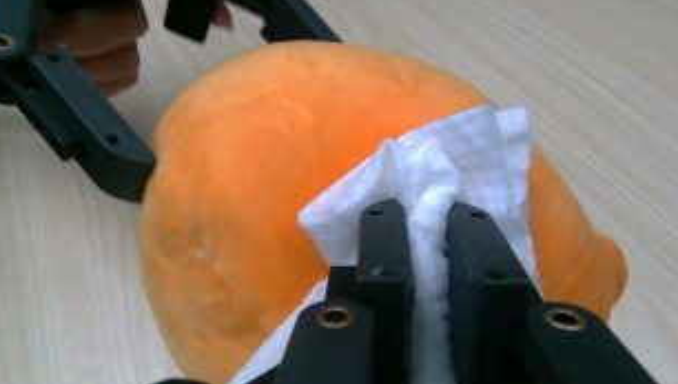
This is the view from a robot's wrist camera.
Q: Find a folded white wipe. Give the pixel, then the depth in cm.
A: (448,165), 10.8cm
